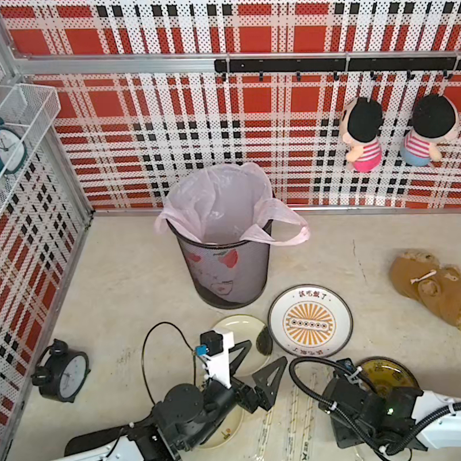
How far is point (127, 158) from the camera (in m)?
1.14
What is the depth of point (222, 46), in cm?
90.6
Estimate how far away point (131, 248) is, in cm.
116.2
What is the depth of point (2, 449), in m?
0.88
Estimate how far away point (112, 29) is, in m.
0.87
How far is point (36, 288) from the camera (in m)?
1.02
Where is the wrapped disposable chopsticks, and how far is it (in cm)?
(307, 428), 84.8 cm
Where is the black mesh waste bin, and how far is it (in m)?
(227, 274), 0.906 m
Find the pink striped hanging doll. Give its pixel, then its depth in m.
(360, 129), 0.971 m
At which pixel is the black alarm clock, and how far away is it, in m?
(61, 373), 0.827 m
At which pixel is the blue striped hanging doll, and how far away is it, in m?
(435, 118), 0.934 m
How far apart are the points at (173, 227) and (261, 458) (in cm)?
48.1
